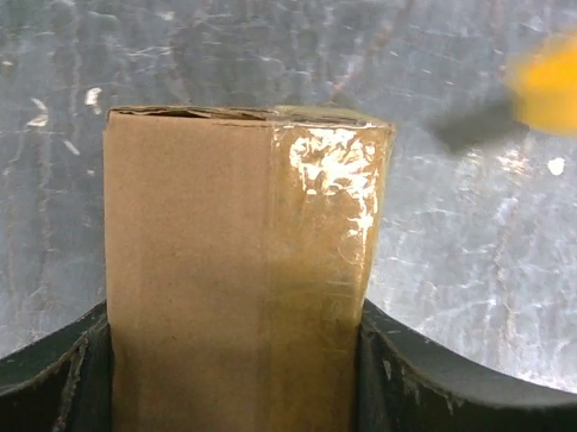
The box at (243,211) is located 5.3 cm from the end effector's fingertips.
